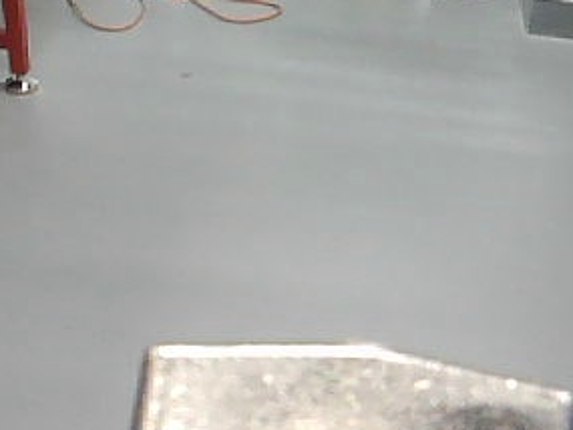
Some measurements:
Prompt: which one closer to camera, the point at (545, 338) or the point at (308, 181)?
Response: The point at (545, 338)

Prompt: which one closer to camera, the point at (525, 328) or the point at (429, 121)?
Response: The point at (525, 328)

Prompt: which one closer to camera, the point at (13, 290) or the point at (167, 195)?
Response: The point at (13, 290)

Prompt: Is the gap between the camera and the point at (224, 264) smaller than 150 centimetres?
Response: No

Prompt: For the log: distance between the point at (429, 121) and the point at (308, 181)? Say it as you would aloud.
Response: Forty-five centimetres

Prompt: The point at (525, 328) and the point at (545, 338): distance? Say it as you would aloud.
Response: Four centimetres

